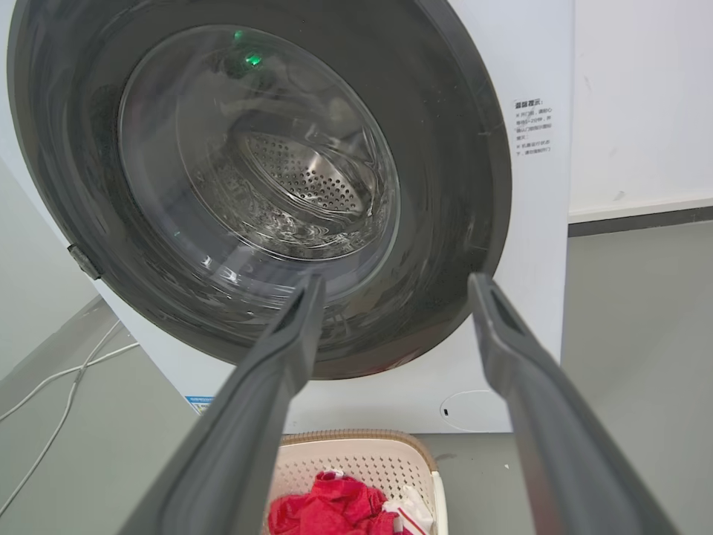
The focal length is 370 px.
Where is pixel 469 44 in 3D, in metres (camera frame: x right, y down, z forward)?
(0.075, -0.149, 0.235)

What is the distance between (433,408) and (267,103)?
1.555 ft

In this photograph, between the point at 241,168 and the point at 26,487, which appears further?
the point at 26,487

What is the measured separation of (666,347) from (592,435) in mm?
770

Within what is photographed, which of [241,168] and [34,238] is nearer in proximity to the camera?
[241,168]

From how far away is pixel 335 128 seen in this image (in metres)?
0.384

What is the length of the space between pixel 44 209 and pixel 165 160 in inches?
6.55

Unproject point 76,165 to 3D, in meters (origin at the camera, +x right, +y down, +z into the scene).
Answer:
(-0.292, -0.107, 0.401)

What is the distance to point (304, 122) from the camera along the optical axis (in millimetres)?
393

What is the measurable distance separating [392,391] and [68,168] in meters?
0.485

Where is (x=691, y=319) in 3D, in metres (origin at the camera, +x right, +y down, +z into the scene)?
(0.646, 0.101, 0.638)

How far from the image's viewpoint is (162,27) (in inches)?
12.36

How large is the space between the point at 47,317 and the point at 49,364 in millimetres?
148

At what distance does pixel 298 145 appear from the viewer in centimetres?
41.9

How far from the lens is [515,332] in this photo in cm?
8.4

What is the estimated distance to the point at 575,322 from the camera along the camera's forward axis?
721 millimetres

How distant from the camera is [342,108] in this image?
1.168 feet

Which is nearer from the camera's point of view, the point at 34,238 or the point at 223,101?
the point at 223,101

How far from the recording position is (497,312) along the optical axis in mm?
92

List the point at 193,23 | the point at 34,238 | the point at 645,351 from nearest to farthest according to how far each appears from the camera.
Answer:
the point at 193,23 < the point at 645,351 < the point at 34,238

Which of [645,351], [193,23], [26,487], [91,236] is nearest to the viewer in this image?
[193,23]

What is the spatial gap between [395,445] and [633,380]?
0.434 metres

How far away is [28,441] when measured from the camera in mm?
932
